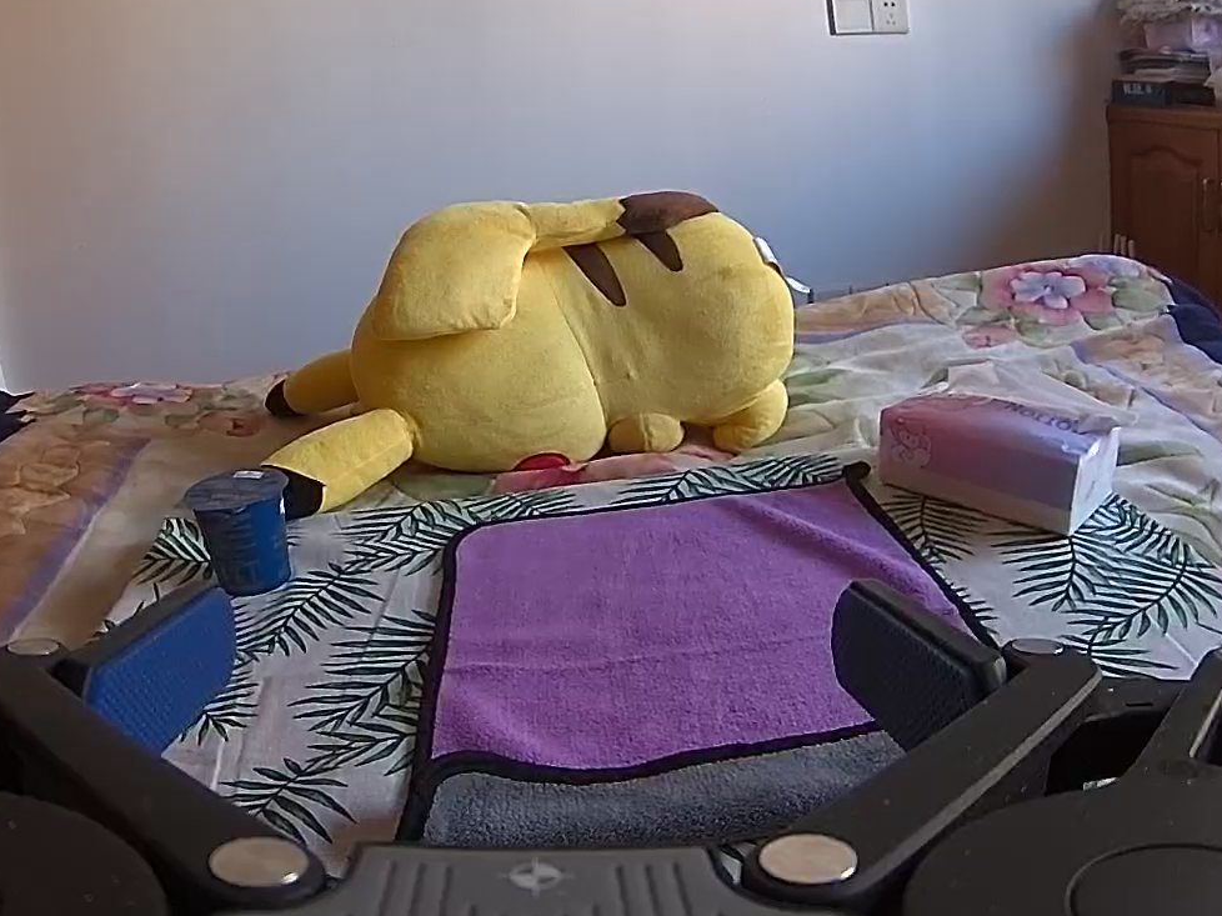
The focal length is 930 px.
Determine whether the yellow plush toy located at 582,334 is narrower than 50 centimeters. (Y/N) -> Y.
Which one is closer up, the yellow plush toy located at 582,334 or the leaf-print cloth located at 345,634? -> The leaf-print cloth.
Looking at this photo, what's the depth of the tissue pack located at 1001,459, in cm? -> 54.5 centimeters or so.
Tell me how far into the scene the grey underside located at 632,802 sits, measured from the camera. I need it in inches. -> 13.5 inches from the camera.
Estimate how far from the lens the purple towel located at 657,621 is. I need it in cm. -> 48.8 centimeters from the camera.
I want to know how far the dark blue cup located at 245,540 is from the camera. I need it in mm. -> About 554 millimeters from the camera.
